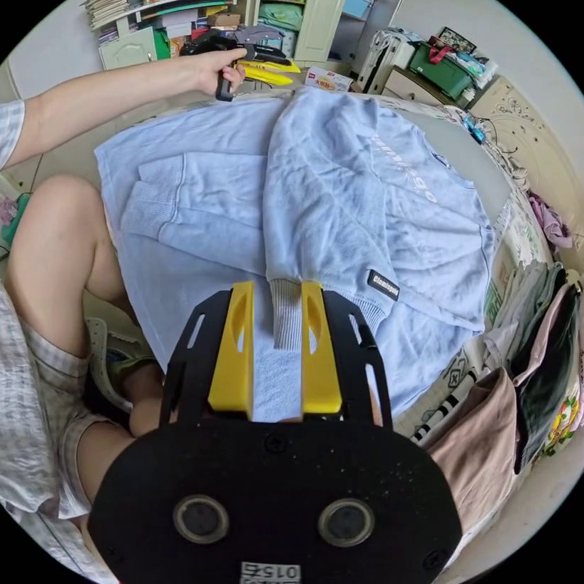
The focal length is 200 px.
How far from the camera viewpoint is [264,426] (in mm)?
49

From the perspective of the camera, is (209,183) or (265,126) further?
(265,126)

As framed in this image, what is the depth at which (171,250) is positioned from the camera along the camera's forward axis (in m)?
0.200

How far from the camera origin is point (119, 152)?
0.219 metres

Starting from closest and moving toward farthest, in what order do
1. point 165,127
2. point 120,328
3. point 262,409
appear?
point 262,409
point 165,127
point 120,328

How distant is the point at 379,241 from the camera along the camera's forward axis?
0.246 metres

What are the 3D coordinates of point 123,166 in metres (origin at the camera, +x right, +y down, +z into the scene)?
(-0.276, -0.207, 0.215)

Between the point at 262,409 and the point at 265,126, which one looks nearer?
the point at 262,409

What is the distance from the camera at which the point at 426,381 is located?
0.784 ft

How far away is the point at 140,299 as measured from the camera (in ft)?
0.658

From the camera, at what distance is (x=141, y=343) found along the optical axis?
0.636 m

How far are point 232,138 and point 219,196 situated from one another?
0.484 feet

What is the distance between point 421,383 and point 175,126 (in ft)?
1.943

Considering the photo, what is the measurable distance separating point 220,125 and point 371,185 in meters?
0.288

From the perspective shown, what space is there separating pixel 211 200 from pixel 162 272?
105 millimetres

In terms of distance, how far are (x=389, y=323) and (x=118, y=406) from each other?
62.1cm

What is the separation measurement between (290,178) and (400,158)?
0.302 m

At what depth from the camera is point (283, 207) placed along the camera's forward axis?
0.723 feet

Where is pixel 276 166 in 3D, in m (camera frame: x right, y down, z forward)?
(-0.019, -0.172, 0.243)

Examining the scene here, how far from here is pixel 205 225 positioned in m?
0.208

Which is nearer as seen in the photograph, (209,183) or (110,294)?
(209,183)

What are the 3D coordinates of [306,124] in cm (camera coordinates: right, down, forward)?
(3.4, -32.8, 31.3)

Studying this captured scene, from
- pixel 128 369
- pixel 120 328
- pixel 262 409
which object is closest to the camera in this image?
pixel 262 409
